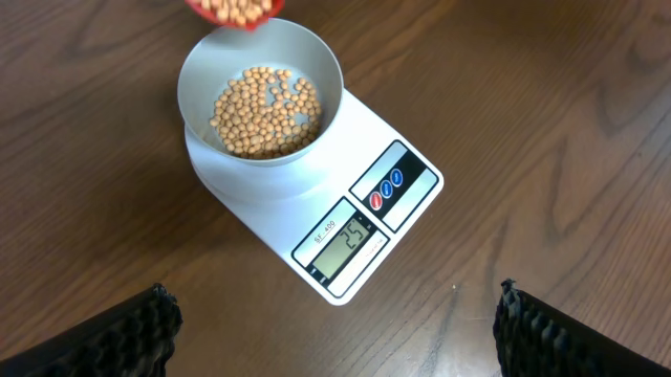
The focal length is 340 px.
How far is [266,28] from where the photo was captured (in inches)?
10.61

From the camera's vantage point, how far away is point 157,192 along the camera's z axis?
1.003 feet

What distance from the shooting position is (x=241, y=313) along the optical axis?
0.283 metres

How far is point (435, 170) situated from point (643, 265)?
0.219 metres

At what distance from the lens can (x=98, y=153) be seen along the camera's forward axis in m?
0.311

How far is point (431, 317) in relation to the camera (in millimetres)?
293

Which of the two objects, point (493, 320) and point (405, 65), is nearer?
point (493, 320)

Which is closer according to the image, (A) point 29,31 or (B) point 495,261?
(B) point 495,261

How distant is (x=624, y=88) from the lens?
1.219ft

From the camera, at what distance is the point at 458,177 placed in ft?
1.081

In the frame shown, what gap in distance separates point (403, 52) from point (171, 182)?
268 millimetres

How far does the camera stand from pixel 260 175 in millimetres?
276

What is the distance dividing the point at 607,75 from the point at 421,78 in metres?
0.212

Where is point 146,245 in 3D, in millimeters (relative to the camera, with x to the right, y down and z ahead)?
(-166, 49, 292)

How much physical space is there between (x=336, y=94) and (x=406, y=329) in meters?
0.203

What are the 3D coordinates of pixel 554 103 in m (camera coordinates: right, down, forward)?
(0.231, -0.091, 0.360)

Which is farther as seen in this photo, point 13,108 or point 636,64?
point 636,64
